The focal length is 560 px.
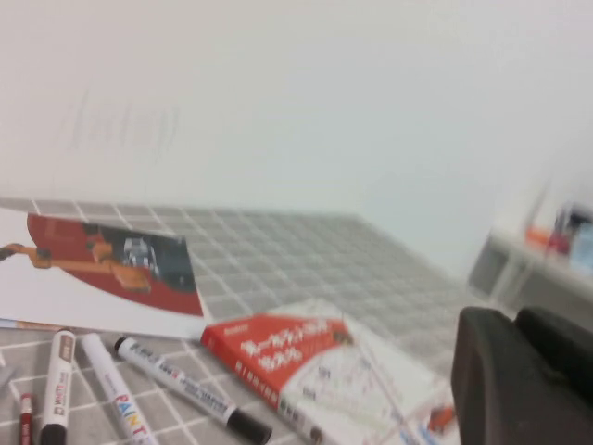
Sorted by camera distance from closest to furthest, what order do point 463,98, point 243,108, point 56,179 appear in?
point 56,179
point 243,108
point 463,98

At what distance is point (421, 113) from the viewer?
0.987 meters

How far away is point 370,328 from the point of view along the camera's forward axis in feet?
2.065

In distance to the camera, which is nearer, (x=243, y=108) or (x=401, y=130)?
(x=243, y=108)

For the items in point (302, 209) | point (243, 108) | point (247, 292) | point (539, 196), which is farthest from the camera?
point (539, 196)

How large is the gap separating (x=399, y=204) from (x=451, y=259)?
26.9cm

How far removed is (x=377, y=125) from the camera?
3.101 ft

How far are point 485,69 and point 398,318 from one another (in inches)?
22.50

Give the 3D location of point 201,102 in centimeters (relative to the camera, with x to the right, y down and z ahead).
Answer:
(-11.8, -17.0, 74.7)

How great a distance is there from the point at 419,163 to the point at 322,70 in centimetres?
31.2

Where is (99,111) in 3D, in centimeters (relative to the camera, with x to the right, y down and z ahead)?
(-22.9, -14.2, 67.8)

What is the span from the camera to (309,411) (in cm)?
43.6

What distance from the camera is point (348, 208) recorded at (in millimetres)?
1005

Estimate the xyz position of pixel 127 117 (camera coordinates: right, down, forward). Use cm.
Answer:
(-20.3, -14.0, 70.0)

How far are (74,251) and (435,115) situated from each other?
68.0 cm

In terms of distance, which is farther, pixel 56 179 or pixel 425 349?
pixel 56 179

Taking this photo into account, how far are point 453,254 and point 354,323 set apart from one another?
72.8 centimetres

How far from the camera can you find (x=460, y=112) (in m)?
1.042

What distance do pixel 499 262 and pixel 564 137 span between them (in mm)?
318

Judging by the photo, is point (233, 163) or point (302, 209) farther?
point (302, 209)

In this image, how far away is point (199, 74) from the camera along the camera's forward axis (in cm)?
72.6

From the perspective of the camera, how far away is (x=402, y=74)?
3.019 ft

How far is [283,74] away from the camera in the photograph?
796 millimetres
